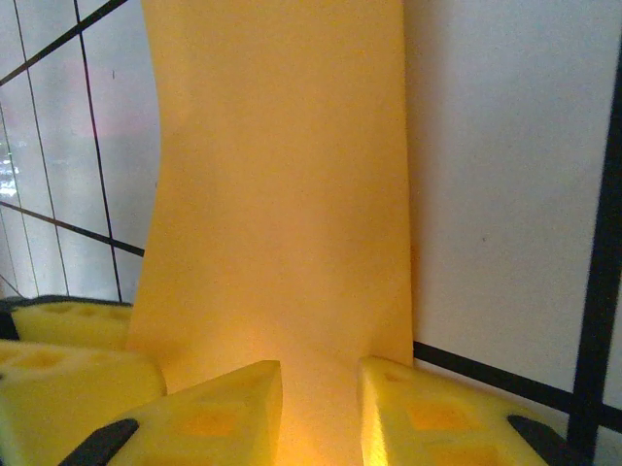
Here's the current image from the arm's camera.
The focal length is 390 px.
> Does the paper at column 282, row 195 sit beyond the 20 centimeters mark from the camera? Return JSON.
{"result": false}
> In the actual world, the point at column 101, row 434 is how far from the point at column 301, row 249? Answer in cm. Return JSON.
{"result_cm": 5.7}
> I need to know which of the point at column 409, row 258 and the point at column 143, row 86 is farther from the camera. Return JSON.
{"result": "point at column 143, row 86"}
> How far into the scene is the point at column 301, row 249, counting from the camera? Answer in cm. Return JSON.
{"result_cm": 9.9}
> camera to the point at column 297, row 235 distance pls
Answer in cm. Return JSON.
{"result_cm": 9.9}
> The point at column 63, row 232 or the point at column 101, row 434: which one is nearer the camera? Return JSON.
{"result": "point at column 101, row 434"}
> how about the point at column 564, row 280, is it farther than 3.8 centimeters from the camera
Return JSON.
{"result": true}
